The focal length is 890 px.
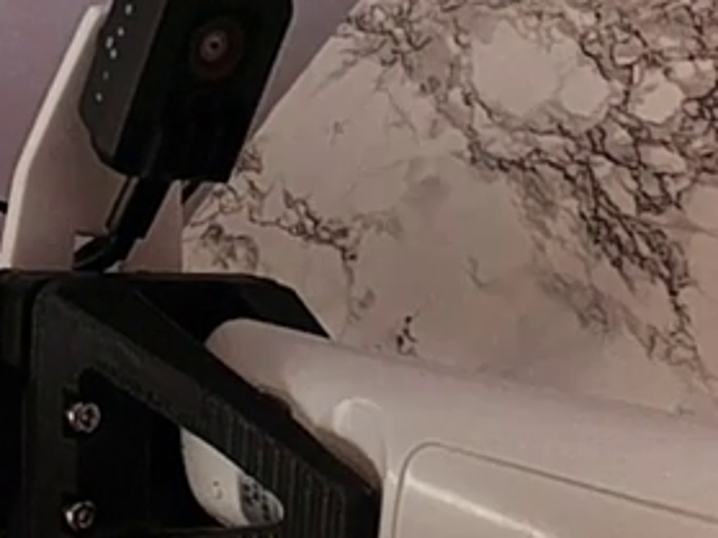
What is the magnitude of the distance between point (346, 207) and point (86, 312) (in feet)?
1.042

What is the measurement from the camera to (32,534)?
0.173 m

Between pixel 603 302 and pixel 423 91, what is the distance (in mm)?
198

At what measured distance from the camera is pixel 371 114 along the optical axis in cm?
50.6

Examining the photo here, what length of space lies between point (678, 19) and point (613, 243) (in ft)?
0.378

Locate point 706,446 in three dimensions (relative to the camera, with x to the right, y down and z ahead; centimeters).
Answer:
(4.7, 2.5, 11.4)

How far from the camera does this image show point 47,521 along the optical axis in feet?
0.562

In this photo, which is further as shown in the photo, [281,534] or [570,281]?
[570,281]

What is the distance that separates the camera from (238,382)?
0.162 m

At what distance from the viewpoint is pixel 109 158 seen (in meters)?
0.187

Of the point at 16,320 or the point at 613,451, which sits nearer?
the point at 613,451

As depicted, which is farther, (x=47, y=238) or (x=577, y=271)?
(x=577, y=271)

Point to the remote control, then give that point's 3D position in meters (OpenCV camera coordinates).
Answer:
[588,521], at (0.031, 0.035, 0.117)

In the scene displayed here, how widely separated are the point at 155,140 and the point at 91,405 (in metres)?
0.060

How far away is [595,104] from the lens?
38.2cm

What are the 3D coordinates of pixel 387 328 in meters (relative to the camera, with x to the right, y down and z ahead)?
(0.013, 0.027, 0.407)

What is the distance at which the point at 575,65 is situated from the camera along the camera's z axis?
40.4cm

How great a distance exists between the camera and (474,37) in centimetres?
47.3
